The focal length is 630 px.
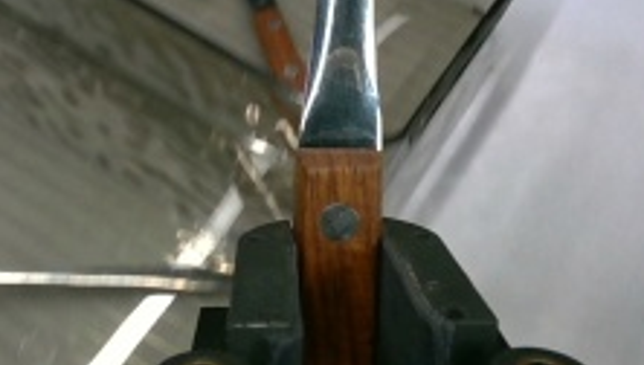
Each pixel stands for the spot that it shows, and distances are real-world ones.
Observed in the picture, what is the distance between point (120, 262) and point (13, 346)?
0.049 metres

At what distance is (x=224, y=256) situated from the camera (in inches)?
9.68

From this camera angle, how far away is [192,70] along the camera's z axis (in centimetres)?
21.5

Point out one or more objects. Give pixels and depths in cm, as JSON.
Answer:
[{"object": "wooden fork handle", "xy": [335, 273], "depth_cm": 8.7}]

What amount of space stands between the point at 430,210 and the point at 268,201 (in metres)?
0.069

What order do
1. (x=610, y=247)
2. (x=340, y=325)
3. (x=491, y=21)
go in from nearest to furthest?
(x=340, y=325) → (x=491, y=21) → (x=610, y=247)

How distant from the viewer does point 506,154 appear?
0.290 m

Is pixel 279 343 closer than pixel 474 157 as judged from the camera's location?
Yes

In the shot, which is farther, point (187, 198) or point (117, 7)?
point (187, 198)

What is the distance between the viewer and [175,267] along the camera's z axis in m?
0.240

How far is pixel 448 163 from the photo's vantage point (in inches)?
11.14

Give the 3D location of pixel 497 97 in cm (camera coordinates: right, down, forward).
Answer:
(8.2, -4.0, 30.5)

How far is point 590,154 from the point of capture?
0.972ft

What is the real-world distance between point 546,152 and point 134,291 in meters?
0.191

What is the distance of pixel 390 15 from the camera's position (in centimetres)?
31.9

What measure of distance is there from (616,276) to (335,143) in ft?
0.732

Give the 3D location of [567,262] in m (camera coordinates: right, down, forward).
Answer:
(0.102, 0.034, 0.269)

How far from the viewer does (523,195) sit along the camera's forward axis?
11.06 inches
